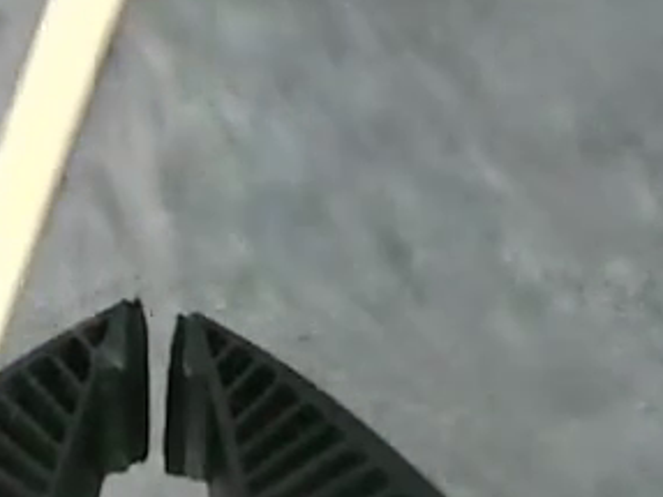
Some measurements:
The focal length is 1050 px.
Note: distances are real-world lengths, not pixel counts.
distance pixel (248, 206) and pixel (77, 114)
3.4 centimetres.
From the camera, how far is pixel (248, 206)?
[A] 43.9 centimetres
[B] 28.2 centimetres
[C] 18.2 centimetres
C
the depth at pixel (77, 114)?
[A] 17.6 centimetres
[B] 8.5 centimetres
A
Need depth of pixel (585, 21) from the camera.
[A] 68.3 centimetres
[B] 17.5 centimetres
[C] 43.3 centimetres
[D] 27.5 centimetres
B
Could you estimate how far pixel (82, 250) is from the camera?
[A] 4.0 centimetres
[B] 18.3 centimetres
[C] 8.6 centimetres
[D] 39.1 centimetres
B
